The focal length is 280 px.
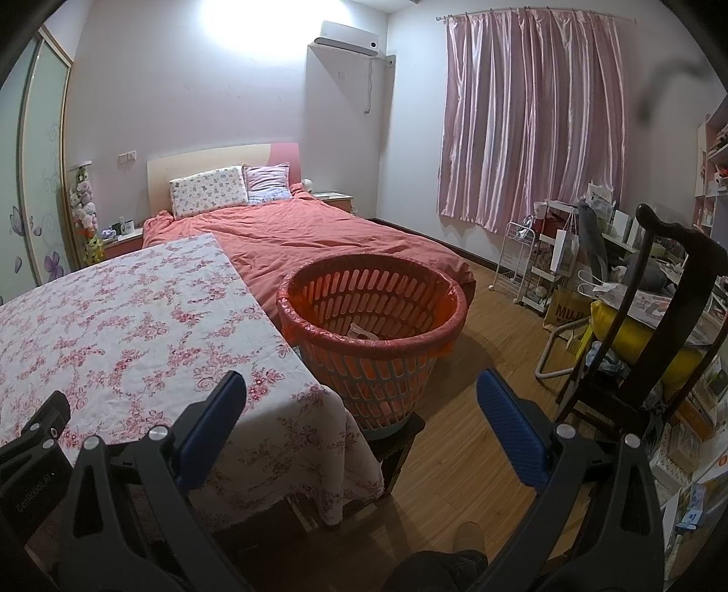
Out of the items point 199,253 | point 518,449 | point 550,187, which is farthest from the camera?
point 550,187

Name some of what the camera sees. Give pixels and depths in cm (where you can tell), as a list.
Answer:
- wooden floor [473,364]: 131.3 cm
- dark wooden chair [655,319]
- bed [319,237]: 143.5 cm

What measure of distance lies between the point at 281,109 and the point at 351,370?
284.2 centimetres

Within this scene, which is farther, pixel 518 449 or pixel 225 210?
pixel 225 210

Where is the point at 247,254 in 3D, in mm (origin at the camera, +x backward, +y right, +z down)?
(-1172, -517, -194)

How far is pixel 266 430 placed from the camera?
198 mm

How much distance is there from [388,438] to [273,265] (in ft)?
2.72

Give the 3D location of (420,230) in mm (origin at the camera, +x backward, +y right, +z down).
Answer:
(-3058, 656, -761)

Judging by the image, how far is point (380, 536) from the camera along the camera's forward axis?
2.047 feet

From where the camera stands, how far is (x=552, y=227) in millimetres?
1544

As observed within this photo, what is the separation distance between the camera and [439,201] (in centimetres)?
265.5

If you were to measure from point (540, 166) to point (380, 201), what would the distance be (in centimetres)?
207.0

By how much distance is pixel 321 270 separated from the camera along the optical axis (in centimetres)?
49.5

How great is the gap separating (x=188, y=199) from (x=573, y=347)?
299.2 centimetres

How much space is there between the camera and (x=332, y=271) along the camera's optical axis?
0.51 meters

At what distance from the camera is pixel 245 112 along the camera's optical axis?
2036 mm

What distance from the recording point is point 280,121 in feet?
7.53

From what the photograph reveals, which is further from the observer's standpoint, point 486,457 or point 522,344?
point 522,344
